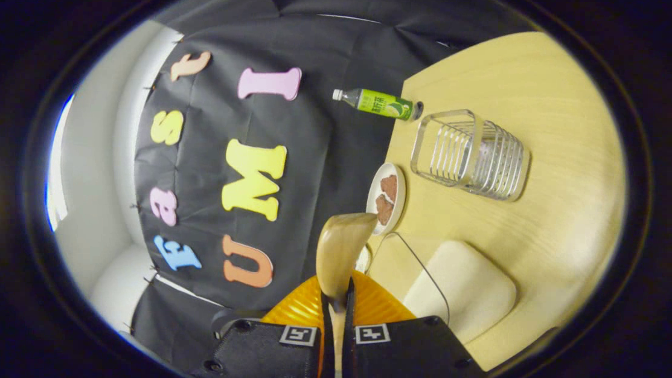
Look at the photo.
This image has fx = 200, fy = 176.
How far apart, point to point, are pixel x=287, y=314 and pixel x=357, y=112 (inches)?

31.7

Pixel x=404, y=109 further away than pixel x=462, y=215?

yes

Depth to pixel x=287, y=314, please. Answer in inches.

2.9

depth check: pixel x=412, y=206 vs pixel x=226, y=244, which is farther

pixel x=226, y=244

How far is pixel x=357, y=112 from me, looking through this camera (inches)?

29.3

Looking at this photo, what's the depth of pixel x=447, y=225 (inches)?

10.9

